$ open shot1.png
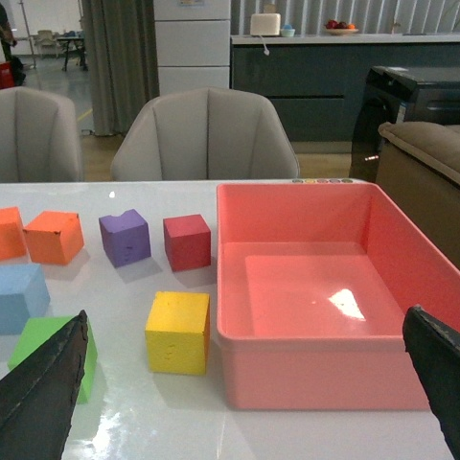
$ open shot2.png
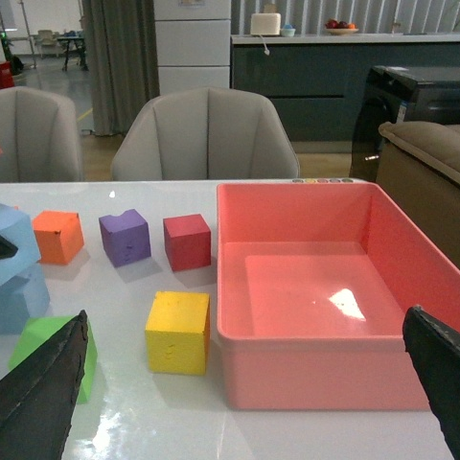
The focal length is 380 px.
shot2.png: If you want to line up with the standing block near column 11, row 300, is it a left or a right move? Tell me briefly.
Confirmed: left.
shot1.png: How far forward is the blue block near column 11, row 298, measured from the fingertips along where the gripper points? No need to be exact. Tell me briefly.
263 mm forward.
